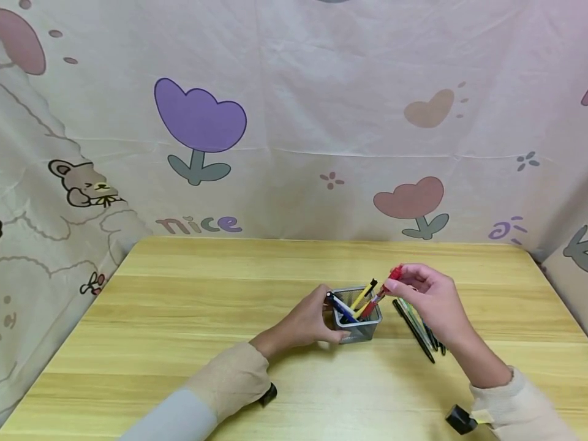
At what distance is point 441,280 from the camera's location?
1.246 feet

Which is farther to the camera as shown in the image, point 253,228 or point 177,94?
point 253,228

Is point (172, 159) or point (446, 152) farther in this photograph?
point (172, 159)

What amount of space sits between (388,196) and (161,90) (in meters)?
0.46

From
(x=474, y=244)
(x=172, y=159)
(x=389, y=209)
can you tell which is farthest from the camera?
(x=474, y=244)

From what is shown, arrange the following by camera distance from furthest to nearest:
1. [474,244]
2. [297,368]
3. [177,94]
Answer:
[474,244] > [297,368] > [177,94]

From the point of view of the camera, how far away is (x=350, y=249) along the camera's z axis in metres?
0.72

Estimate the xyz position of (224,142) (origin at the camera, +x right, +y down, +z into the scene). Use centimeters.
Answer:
(-12.1, -15.3, 51.7)

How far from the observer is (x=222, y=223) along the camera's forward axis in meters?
0.72

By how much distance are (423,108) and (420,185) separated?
0.610 feet

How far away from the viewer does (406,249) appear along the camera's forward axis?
70.3 centimetres

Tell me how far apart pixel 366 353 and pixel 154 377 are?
0.37m

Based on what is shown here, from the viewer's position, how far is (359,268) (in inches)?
26.07

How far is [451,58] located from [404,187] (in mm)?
262

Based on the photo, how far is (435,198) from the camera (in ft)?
1.94

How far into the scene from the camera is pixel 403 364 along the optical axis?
0.49 m

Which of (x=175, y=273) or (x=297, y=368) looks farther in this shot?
(x=175, y=273)

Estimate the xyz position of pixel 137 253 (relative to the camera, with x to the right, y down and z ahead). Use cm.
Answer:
(-37.6, 8.8, 73.1)

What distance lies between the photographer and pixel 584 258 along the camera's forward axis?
1.659ft

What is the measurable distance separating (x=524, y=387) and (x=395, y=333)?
0.779ft

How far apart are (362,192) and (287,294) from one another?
291 millimetres

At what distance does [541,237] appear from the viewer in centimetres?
62.3

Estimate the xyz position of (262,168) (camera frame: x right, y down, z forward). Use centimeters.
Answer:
(-6.0, -11.2, 55.9)
